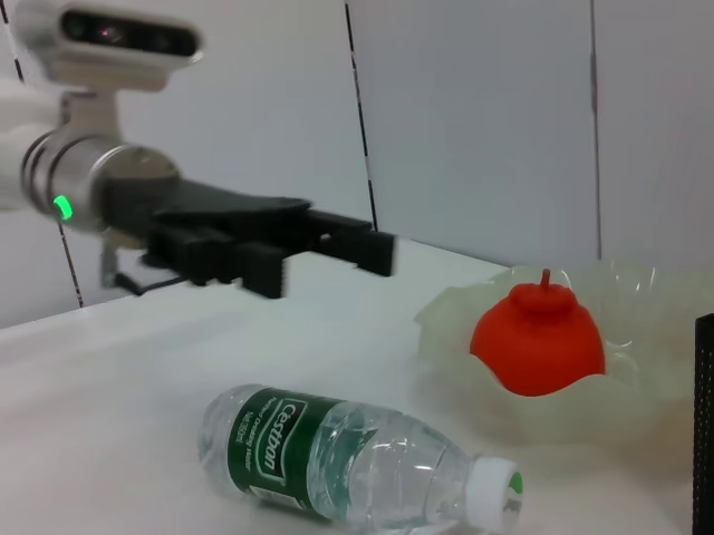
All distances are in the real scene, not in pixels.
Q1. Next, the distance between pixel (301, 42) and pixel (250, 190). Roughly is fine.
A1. around 21 cm

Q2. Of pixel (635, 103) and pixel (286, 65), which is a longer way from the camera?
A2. pixel (286, 65)

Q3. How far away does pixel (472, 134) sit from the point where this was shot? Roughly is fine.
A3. around 75 cm

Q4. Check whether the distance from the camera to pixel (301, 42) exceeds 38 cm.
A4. yes

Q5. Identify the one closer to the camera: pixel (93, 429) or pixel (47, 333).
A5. pixel (93, 429)

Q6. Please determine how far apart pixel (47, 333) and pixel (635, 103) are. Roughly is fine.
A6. around 65 cm

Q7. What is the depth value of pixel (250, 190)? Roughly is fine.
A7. around 91 cm

